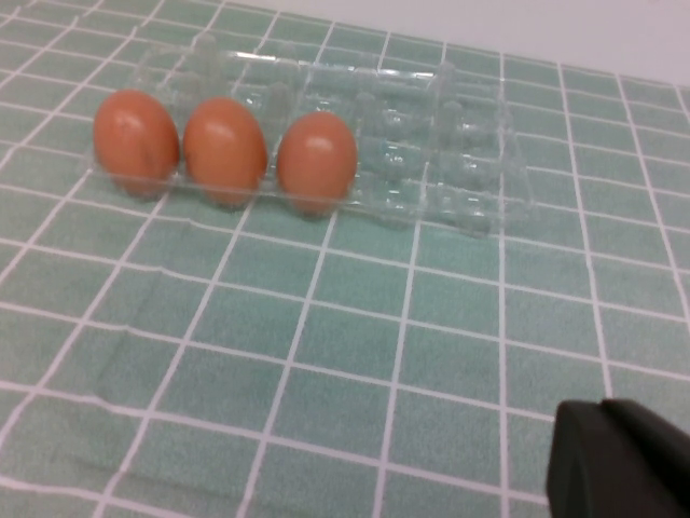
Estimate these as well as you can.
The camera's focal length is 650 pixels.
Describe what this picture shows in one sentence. Three brown eggs sit in a clear plastic egg carton on a green surface with a white grid pattern, with part of a dark object visible in the lower right corner.
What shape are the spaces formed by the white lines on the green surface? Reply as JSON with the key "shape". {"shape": "rectangular"}
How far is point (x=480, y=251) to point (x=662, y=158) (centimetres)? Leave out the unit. 18.4
